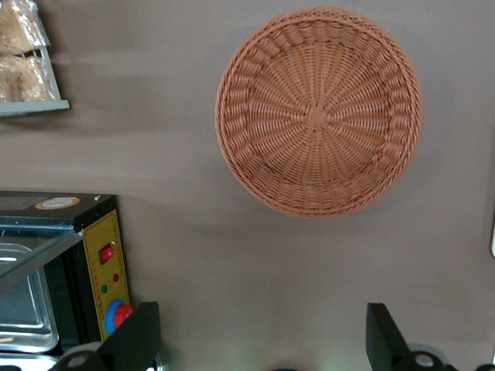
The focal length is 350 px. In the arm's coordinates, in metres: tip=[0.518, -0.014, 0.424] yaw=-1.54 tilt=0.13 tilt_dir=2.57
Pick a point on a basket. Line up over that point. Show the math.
Basket: pixel (318, 109)
Where the gripper would land: (302, 158)
Error right in the image: about 0.026 m
Error up in the image: about 0.075 m
Image right, in the arm's axes = (cos(yaw), sin(yaw)) = (cos(-1.54), sin(-1.54)) = (0.031, -1.000)
Image up, in the arm's axes = (-sin(yaw), cos(yaw)) = (1.000, 0.031)
Move = error right * image right + error up * image up = 0.026 * (0.031, -1.000) + 0.075 * (1.000, 0.031) = (0.076, -0.024) m
Goal = tip + move = (0.518, -0.014) + (0.076, -0.024) = (0.594, -0.038) m
Distance to move = sqrt(0.076^2 + (-0.024)^2) = 0.080 m
Lined up before the move (within 0.02 m)? 0.080 >= 0.02, so no
